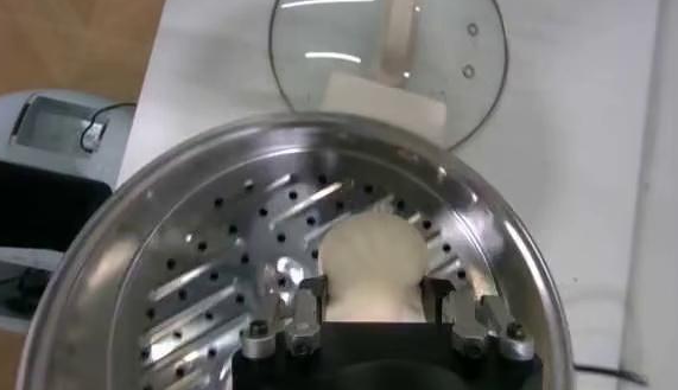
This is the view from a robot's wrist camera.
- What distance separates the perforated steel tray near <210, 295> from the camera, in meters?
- Depth: 0.279 m.
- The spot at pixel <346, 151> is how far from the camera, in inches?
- The camera is 10.4 in from the spot at pixel <346, 151>.
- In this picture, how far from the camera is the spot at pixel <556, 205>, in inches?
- It's 17.5 in away.
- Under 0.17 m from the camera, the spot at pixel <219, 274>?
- no
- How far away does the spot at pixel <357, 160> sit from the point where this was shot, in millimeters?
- It's about 277 mm away.
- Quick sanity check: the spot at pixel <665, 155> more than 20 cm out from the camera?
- yes
